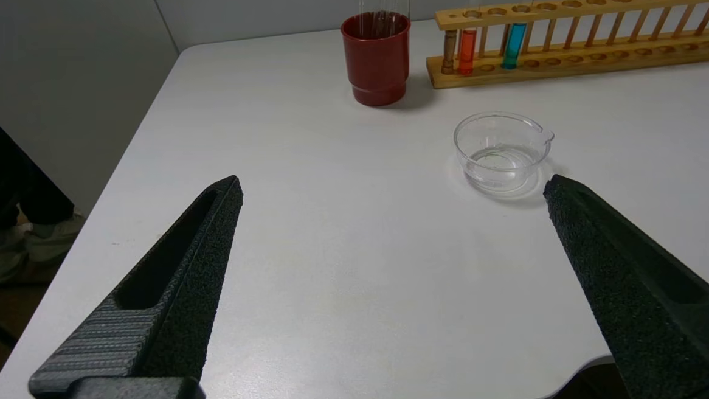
Would you say the spot at 27,222 is behind the spot at 425,22, depth-wise, from the camera's view?
[A] Yes
[B] No
A
Need depth of the spot at 351,11 from the camera.
[A] 0.648 metres
[B] 0.307 metres
A
What's the z-distance of the spot at 616,193 from the camera?
[A] 0.808 metres
[B] 0.352 metres
[C] 0.533 metres
[D] 0.232 metres
B
Looking at this photo, what's the depth of the spot at 686,112?
[A] 0.417 metres
[B] 1.966 metres
[C] 4.266 metres
[D] 0.906 metres
A
Depth of the spot at 379,56 from the viewer?
[A] 1.885 metres
[B] 0.914 metres
[C] 0.443 metres
C
Give me the depth of the spot at 433,167.
[A] 0.185 metres
[B] 0.403 metres
B
